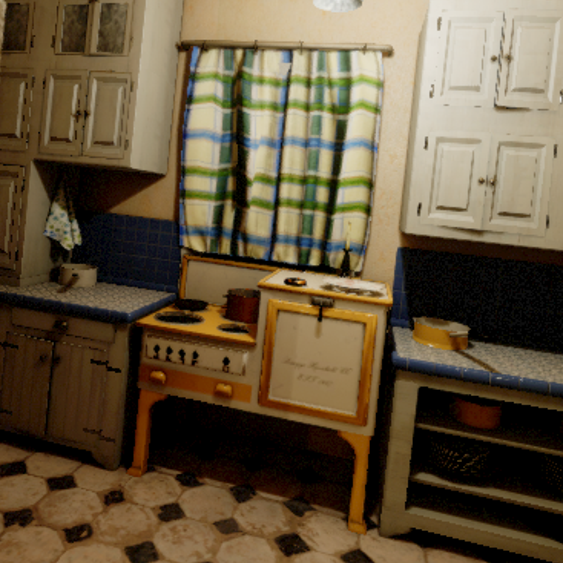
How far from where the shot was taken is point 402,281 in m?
2.86

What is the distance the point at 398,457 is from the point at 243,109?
1.96m

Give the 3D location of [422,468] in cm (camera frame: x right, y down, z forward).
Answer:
(64, 84, 249)

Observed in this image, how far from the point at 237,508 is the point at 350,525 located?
52cm

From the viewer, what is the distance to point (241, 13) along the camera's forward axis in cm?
279

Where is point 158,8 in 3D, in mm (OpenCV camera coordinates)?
(-692, -1543, 2527)

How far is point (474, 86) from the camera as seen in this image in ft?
7.23

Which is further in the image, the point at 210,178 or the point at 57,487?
the point at 210,178

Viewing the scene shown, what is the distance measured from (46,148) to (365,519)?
2.51m

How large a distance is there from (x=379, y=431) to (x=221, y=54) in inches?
94.5

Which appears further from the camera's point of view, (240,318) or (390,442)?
(240,318)

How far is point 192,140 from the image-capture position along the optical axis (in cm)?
287

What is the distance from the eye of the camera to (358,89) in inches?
103

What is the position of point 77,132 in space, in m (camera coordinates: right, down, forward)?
(-1.13, -0.83, 2.54)

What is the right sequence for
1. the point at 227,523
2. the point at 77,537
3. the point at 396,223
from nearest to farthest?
the point at 77,537 < the point at 227,523 < the point at 396,223

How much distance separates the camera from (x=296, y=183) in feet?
9.31

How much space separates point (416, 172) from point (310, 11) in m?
1.25

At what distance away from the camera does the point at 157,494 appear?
2488 millimetres

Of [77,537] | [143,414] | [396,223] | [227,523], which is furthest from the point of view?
[396,223]

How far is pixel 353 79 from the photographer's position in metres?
2.64

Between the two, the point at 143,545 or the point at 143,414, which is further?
the point at 143,414

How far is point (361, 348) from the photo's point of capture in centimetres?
231

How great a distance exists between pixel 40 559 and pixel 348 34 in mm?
2901
